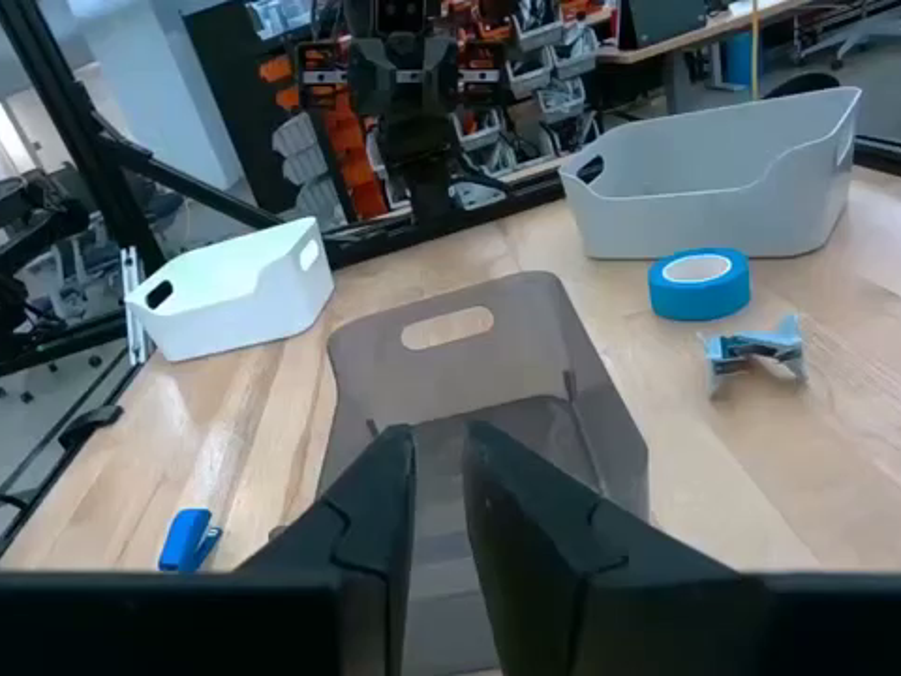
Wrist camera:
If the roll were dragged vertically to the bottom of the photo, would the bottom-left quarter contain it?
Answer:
no
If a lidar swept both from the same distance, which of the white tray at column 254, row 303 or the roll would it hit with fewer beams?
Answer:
the roll
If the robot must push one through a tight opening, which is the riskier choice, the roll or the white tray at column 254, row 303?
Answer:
the white tray
